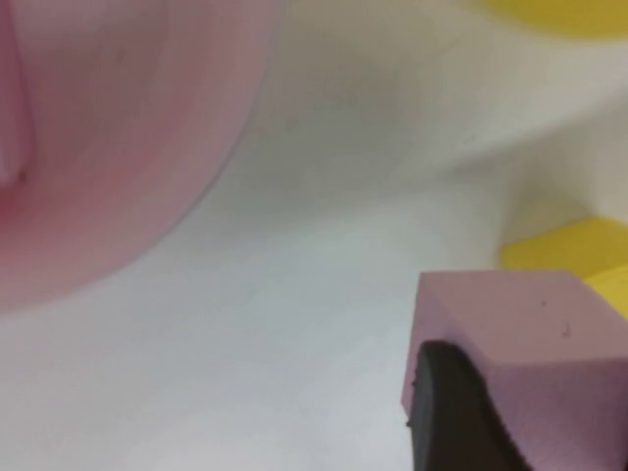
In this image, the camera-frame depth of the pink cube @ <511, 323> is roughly 11.7 cm.
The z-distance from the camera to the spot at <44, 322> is 16.2 cm.
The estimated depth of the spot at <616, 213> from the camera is 20.5 cm.
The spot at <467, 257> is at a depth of 19.3 cm.
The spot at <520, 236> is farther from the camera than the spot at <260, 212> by 2.8 cm.
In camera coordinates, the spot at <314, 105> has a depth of 16.4 cm.
